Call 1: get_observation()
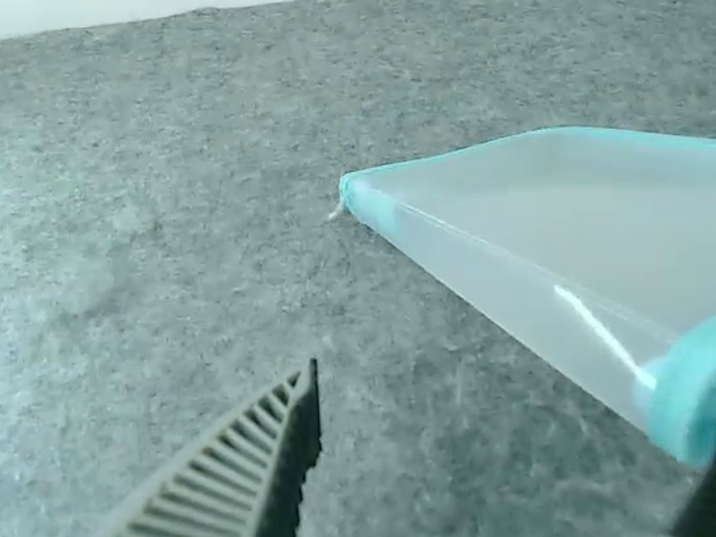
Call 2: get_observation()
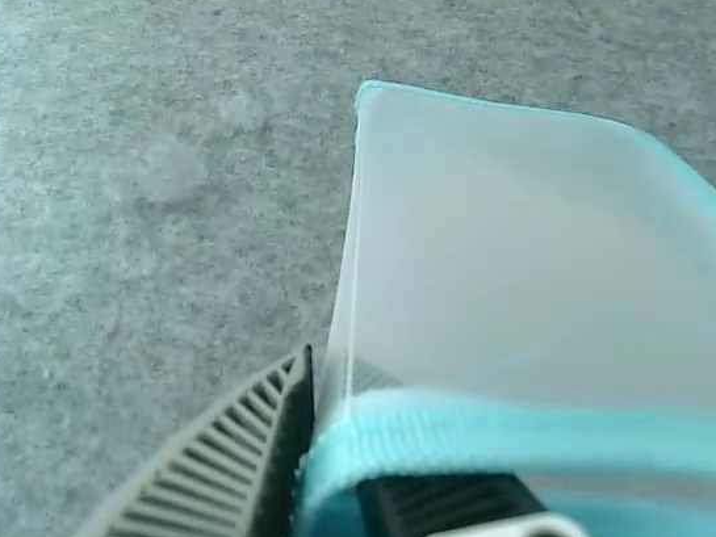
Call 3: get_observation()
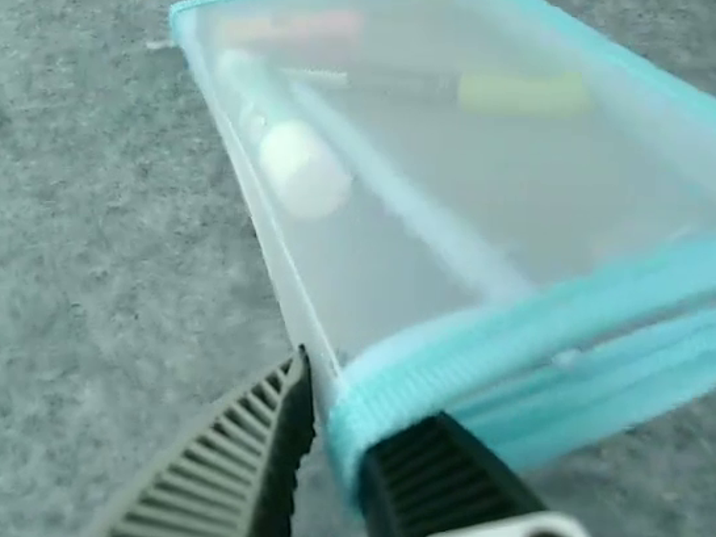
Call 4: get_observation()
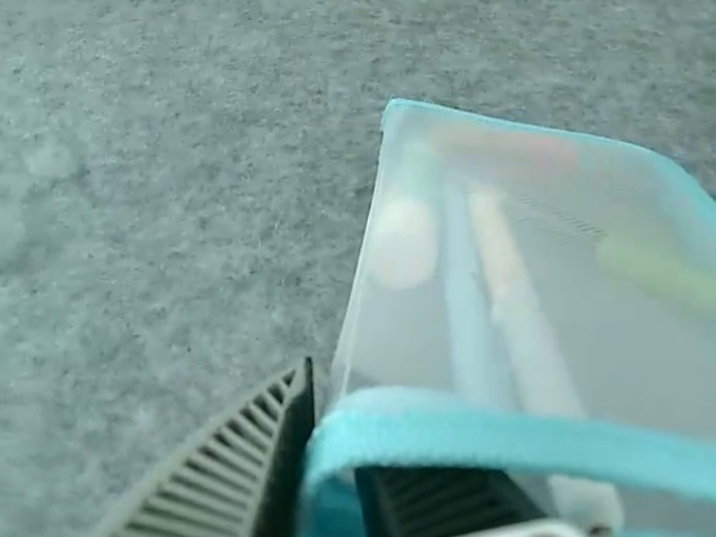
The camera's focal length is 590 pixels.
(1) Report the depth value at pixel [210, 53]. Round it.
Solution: 0.28 meters
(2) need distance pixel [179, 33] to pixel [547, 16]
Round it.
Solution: 0.18 meters
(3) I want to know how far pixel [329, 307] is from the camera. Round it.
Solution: 0.22 meters
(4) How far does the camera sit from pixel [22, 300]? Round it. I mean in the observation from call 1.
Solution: 0.28 meters
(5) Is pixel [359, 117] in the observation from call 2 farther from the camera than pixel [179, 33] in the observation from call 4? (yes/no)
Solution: no
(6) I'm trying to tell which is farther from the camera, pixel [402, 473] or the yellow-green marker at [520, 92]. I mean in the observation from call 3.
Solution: the yellow-green marker at [520, 92]
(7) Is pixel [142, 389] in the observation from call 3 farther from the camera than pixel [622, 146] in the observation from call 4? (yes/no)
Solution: no
